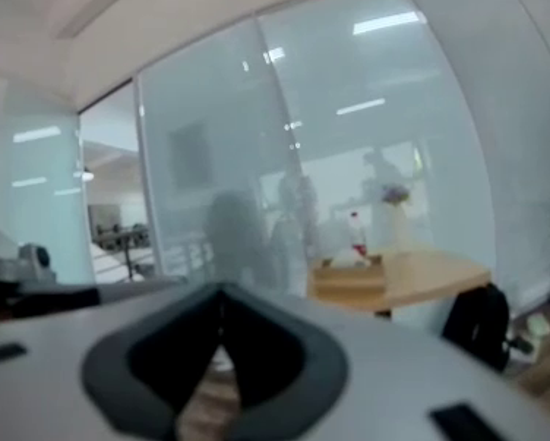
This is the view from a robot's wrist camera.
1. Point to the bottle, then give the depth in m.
x=356, y=233, 0.952 meters
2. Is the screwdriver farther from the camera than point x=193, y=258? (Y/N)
I can't see the screwdriver here.
